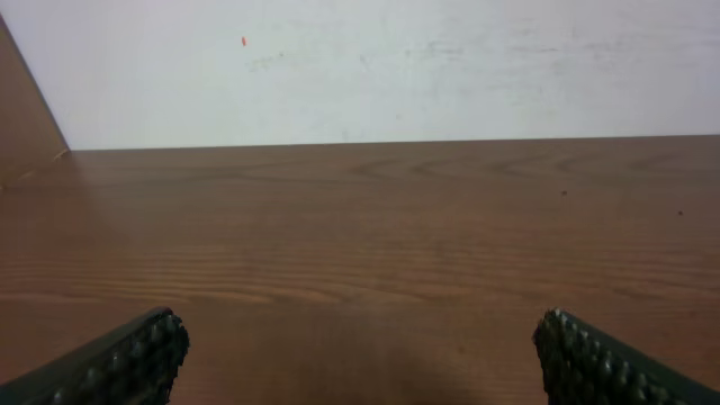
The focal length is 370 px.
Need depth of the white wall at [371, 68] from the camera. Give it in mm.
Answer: about 549 millimeters
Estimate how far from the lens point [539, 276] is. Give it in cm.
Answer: about 33.4 centimeters
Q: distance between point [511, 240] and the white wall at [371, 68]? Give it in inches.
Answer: about 12.9 inches
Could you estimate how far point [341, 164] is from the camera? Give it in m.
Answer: about 0.542 meters
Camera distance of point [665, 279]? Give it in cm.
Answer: about 32.4 centimeters
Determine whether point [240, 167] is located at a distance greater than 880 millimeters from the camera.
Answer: no
